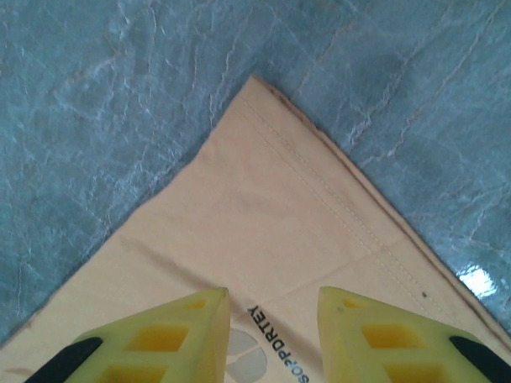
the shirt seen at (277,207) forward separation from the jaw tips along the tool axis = 0.072 m
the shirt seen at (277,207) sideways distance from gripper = 0.002 m right
